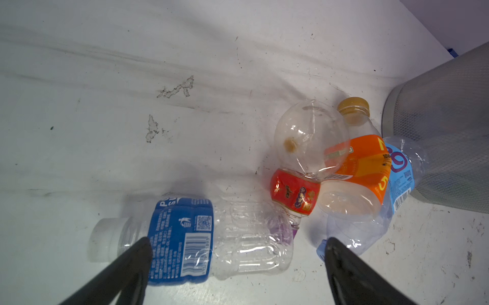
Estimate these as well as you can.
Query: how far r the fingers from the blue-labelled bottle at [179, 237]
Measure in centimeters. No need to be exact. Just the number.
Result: 6
